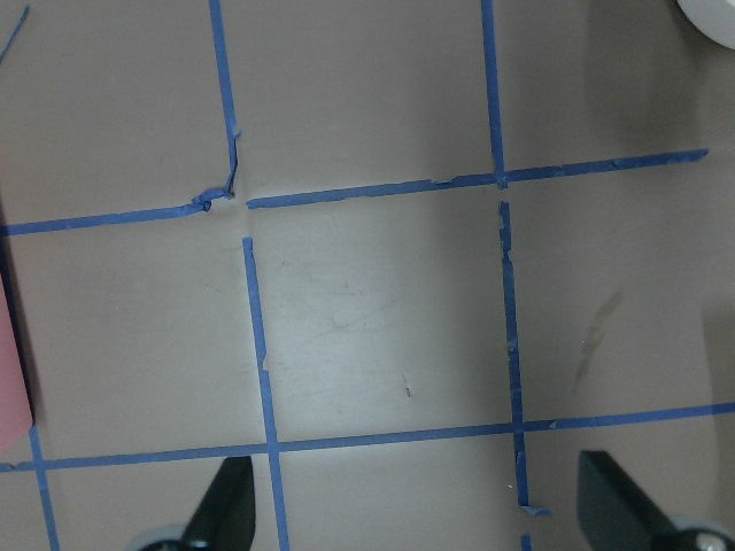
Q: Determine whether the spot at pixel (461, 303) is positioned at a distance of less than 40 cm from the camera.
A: nope
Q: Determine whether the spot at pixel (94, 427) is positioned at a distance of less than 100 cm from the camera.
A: yep
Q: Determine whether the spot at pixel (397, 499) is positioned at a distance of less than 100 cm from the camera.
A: yep
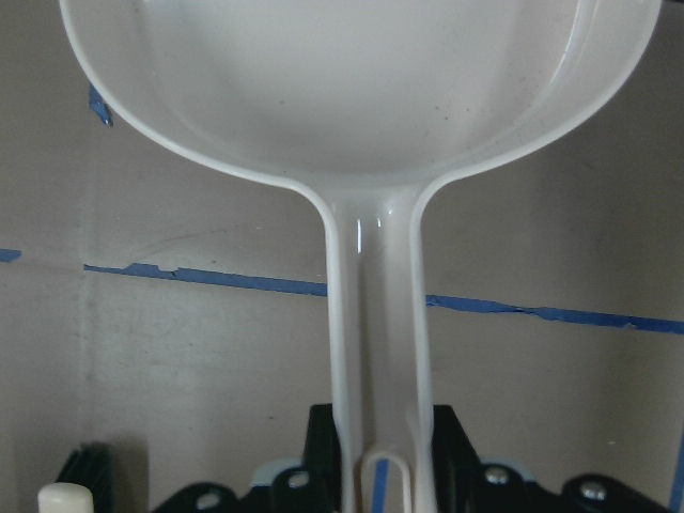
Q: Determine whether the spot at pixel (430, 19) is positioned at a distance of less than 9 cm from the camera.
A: nope
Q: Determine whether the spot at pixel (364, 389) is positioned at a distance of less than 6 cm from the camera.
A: nope
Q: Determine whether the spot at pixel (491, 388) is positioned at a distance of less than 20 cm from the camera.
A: nope
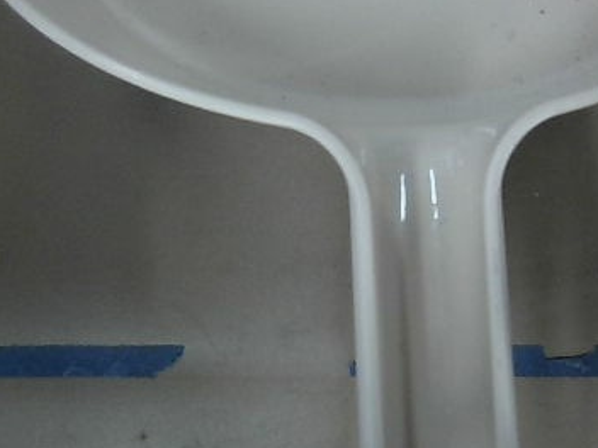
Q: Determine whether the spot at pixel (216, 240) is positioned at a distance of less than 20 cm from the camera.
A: nope
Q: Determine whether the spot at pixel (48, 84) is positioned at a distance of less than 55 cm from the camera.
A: yep
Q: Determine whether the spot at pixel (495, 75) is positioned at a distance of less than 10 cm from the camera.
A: nope
